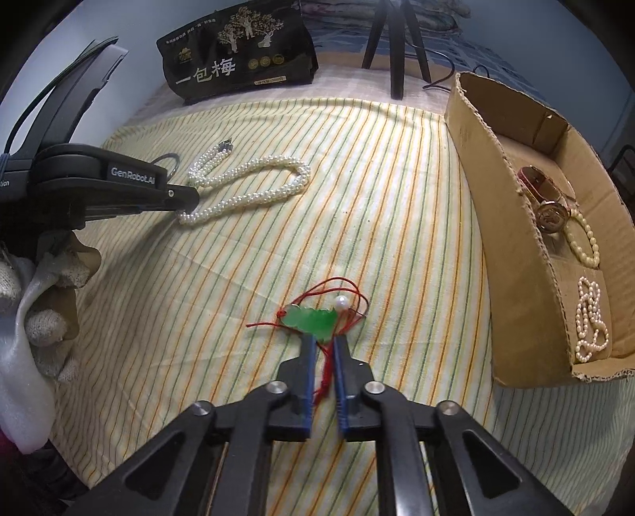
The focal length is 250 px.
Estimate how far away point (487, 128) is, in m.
0.096
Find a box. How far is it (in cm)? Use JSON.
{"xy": [501, 131], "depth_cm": 17.6}
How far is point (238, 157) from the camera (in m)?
0.195
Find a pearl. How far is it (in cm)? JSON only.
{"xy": [340, 305], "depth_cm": 12.9}
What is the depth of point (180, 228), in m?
0.167
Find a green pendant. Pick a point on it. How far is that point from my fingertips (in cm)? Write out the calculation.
Where the fingertips would meet: pixel (321, 343), depth: about 12.9 cm
Green pendant: pixel (318, 323), depth: about 12.5 cm
Ahead = object depth - fingertip depth = 12.5 - 12.9 = -0.4 cm
Right of the fingertips: about -0.2 cm
Down from the fingertips: about -1.2 cm
Straight-line distance = sqrt(ahead^2 + right^2 + down^2) = sqrt((-0.4)^2 + (-0.2)^2 + (-1.2)^2) = 1.3 cm
